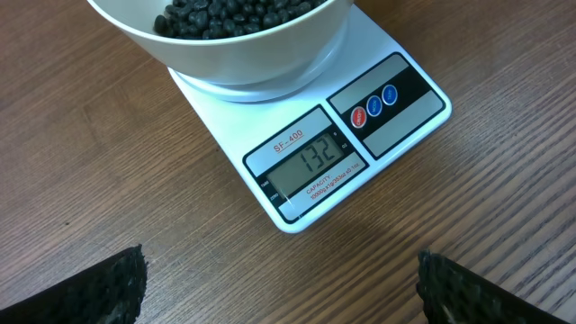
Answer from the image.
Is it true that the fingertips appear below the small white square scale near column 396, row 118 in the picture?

Yes.

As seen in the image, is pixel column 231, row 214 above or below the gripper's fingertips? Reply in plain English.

In the image, pixel column 231, row 214 is above the gripper's fingertips.

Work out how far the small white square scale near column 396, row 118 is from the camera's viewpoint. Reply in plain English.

I'd say 204 mm.

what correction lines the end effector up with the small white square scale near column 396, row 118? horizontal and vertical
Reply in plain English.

Go 75 mm right and 10 mm up.

